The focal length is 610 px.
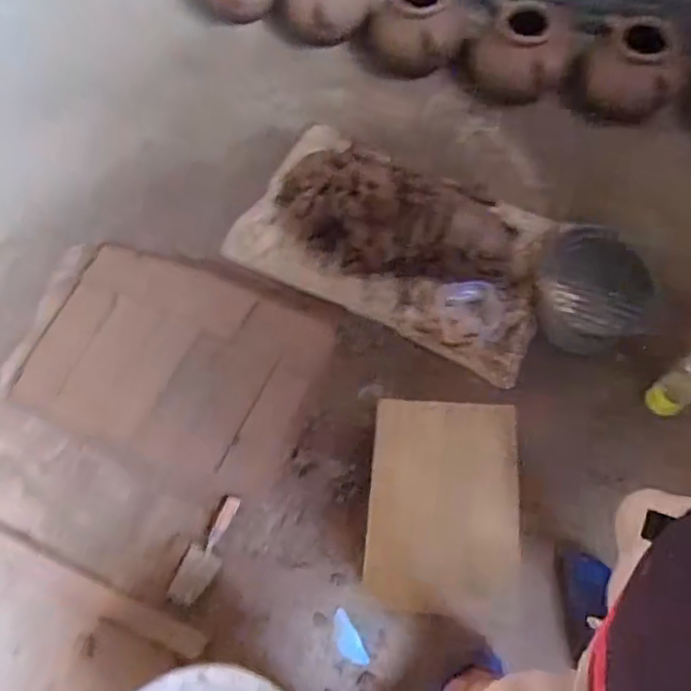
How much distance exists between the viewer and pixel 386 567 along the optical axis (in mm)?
1330

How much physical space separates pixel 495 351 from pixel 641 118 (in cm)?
91.0

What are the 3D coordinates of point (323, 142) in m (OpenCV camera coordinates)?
(-0.065, -0.598, 1.801)

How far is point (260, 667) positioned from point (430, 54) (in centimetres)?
179.0

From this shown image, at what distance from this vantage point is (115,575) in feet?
4.63

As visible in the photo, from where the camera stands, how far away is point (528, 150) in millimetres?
1938

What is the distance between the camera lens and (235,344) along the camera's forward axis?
5.080ft

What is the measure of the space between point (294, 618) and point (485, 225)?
3.481ft

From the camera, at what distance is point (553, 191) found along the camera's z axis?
2.02m

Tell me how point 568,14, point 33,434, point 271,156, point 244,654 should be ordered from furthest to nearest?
point 271,156, point 568,14, point 33,434, point 244,654

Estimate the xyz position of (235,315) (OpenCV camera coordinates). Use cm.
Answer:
(-28.1, -7.6, 157.1)

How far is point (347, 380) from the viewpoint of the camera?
1.57 metres

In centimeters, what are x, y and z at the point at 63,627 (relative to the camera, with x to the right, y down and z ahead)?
(-63.9, 63.9, 139.2)

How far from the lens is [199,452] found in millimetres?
1468

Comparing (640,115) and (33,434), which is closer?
(33,434)

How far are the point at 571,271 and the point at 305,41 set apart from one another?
1.23m

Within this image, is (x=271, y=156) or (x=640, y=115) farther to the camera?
(x=271, y=156)

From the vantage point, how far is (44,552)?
1.42 meters

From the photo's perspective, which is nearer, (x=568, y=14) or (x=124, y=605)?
(x=124, y=605)

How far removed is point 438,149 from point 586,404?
3.081 feet

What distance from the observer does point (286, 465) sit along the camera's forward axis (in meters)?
1.46

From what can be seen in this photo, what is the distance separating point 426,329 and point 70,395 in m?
0.90

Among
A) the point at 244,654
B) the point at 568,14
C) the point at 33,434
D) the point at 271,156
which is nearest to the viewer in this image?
the point at 244,654
